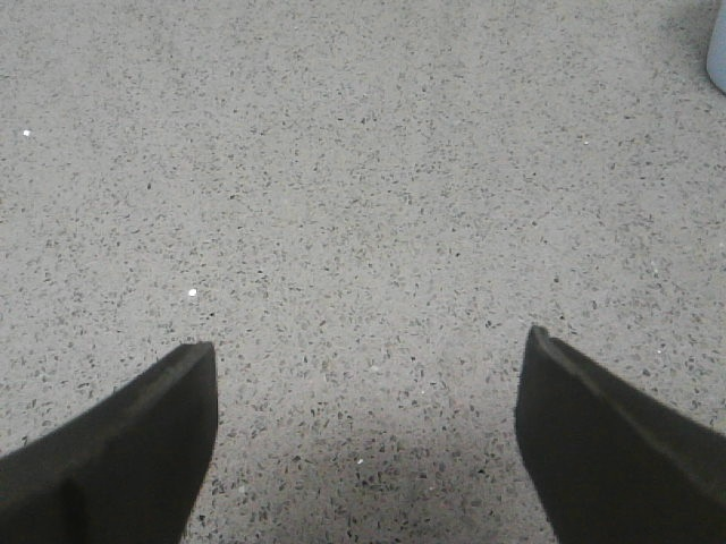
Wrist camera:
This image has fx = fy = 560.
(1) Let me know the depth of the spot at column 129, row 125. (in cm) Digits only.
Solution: 33.9
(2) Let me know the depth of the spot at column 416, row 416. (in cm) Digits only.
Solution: 24.0
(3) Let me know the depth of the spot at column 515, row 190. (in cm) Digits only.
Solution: 29.9
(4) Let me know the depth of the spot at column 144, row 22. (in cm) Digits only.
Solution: 38.9
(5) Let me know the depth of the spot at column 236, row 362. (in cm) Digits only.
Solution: 25.7
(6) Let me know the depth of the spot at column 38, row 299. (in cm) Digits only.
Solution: 28.0
